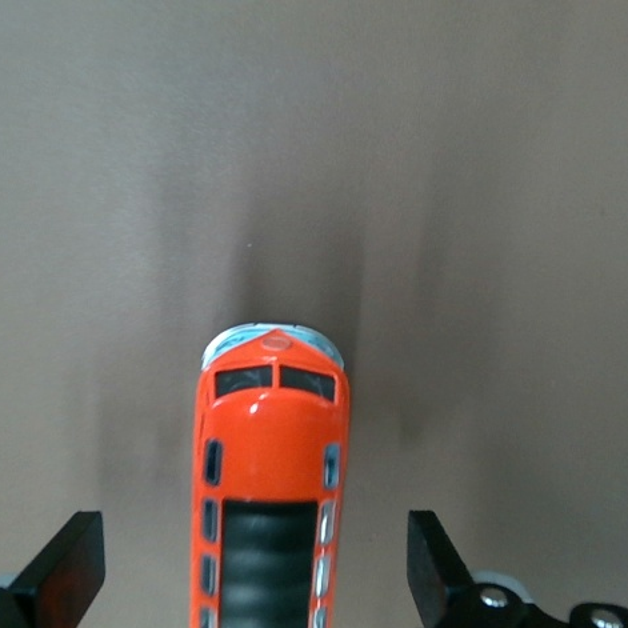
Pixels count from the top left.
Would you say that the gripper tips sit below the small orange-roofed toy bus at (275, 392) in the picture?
yes
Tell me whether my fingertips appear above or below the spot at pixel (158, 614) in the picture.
above
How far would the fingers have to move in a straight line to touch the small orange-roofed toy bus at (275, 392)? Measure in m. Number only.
0.05
